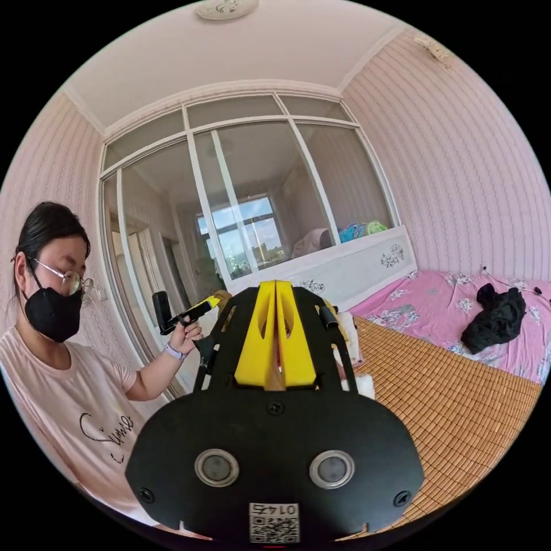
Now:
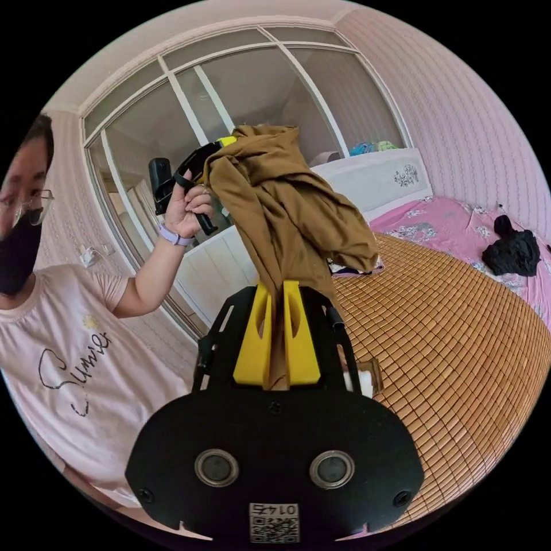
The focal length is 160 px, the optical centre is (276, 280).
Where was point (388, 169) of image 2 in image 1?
[375, 252]
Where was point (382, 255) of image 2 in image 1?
[363, 346]
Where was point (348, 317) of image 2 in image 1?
hidden
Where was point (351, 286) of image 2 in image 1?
hidden
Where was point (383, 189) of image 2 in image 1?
[369, 273]
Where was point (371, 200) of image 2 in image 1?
[357, 285]
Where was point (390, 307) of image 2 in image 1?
hidden
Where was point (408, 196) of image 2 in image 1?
[393, 277]
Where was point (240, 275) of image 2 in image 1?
hidden
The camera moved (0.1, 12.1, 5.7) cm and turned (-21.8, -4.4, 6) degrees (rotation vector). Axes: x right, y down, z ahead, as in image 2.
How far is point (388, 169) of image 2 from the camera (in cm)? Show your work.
Same point in image 1: (375, 252)
Lens distortion: too large to triangulate
Depth by eye ≈ 84.6 cm
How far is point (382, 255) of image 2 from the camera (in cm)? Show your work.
Same point in image 1: (363, 346)
Lens distortion: too large to triangulate
Depth by eye ≈ 66.3 cm
